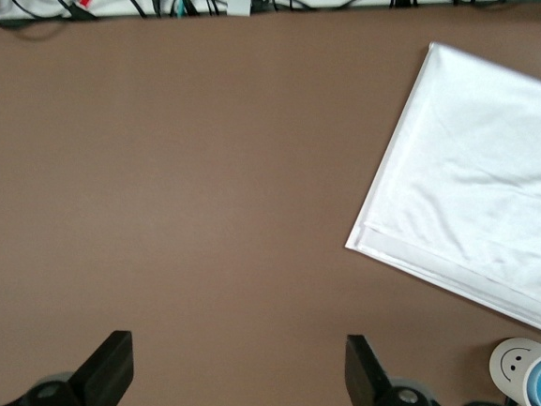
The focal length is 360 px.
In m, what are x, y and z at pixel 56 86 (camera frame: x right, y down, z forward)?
(-0.361, -0.196, 0.607)

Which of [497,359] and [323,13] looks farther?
[323,13]

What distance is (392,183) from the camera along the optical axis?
565 mm

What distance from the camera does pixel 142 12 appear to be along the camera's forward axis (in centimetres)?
61.4

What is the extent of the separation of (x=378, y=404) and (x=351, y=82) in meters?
0.557

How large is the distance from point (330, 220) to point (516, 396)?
33.4 cm

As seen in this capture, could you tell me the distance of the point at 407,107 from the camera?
0.580 meters

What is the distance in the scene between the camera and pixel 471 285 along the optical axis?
0.539 m

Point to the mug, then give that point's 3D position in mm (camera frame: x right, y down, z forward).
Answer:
(513, 358), at (328, 210, 487)

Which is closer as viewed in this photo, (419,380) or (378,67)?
(419,380)

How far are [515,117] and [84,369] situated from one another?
65.9 centimetres

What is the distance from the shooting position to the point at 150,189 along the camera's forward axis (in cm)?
58.0

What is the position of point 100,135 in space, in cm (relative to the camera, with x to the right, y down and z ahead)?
(-28.0, -11.1, 59.4)

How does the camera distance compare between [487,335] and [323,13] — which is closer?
[487,335]

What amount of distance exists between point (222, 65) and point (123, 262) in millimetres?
357

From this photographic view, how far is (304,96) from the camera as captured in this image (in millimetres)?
590

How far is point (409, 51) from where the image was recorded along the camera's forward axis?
1.943 ft

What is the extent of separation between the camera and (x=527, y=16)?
0.591 m
